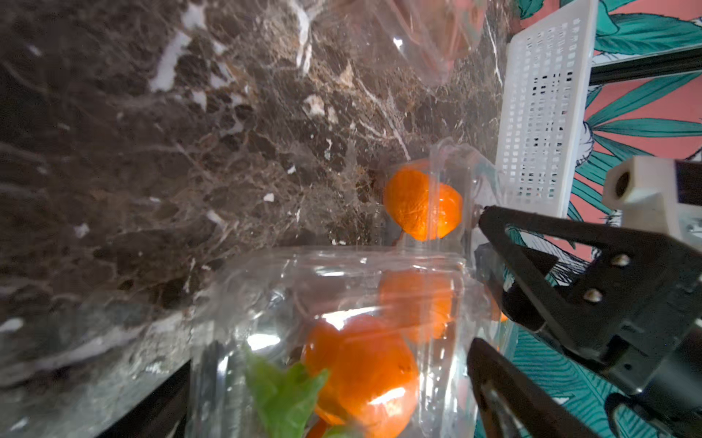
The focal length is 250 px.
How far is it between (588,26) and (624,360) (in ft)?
1.336

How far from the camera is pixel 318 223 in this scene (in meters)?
0.160

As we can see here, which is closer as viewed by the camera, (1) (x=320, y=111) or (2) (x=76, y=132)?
(2) (x=76, y=132)

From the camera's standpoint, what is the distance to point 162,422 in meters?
0.063

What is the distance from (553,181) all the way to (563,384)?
45.9 centimetres

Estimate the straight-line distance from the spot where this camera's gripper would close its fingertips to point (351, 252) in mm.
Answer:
91

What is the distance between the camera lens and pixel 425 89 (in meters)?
0.239

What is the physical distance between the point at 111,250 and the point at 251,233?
0.172ft

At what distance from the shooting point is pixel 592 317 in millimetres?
117

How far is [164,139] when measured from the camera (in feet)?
0.316

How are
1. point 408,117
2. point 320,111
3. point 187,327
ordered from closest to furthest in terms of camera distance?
point 187,327 → point 320,111 → point 408,117

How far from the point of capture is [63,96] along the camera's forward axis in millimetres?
76

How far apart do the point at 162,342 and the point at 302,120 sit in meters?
0.120

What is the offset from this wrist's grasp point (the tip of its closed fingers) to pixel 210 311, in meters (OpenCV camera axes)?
(-0.064, -0.007, 0.021)

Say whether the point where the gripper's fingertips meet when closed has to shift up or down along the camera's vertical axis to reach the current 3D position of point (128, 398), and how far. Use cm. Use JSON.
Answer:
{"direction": "down", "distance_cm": 1.9}

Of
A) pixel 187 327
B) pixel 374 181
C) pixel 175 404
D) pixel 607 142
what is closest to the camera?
pixel 175 404

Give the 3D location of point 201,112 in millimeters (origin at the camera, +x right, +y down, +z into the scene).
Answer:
(-60, -39, 104)

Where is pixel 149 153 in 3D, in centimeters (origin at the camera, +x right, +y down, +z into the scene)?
(-7.4, -2.1, 9.3)

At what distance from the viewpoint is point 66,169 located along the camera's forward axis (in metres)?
0.079

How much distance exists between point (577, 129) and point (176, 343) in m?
0.496

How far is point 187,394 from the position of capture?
0.072 m

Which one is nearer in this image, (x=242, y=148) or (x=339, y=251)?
(x=242, y=148)

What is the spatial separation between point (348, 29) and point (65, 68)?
5.45 inches

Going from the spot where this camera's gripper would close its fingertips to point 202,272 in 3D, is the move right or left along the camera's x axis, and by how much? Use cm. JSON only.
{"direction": "left", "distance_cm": 6.5}

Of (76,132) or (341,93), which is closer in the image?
(76,132)

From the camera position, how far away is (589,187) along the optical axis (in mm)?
566

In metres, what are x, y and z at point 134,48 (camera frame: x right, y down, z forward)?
(-0.074, -0.054, 0.087)
